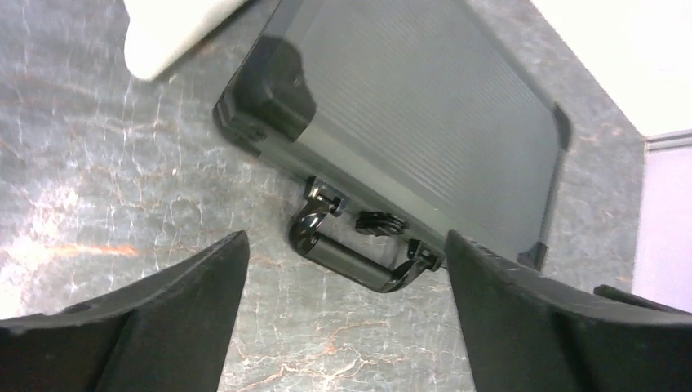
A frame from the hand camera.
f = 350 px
### Estimate the distance between the camera and the case seen at (424, 106). (Unit: inches) No need to be exact. Not visible? Then just say "N/A".
About 11 inches.

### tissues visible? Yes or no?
No.

